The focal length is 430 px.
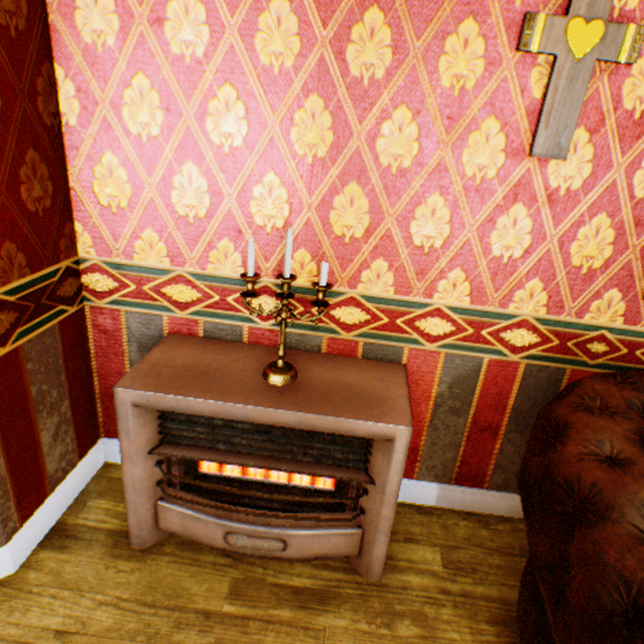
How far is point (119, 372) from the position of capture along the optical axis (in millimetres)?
2379

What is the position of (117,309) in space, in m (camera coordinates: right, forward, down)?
(-1.01, 2.22, -0.07)

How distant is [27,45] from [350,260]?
148 centimetres

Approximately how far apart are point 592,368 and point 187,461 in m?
1.99

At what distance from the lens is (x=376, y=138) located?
174cm

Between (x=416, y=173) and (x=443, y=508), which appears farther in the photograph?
(x=443, y=508)

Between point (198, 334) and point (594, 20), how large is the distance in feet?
6.94

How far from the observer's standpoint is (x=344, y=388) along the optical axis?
1.91m

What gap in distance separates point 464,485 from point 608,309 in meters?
1.23

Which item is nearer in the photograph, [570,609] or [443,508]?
[570,609]

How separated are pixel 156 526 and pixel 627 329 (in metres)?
2.42

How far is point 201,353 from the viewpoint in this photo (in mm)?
2074

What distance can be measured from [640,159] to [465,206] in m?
0.71

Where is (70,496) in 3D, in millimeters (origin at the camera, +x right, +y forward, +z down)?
(-1289, 2348, 896)

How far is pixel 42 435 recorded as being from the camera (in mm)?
2069

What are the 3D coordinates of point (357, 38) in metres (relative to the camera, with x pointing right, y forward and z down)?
(0.14, 1.61, -1.09)

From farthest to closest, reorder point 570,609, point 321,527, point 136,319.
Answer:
point 136,319 > point 321,527 > point 570,609

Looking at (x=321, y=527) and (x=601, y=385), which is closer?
(x=601, y=385)

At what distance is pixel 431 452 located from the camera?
2367 millimetres

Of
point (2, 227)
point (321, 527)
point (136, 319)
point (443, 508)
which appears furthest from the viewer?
point (443, 508)

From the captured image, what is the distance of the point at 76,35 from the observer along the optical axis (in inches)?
68.0

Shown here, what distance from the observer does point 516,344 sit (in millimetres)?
2048

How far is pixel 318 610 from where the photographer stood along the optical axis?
1.95 metres
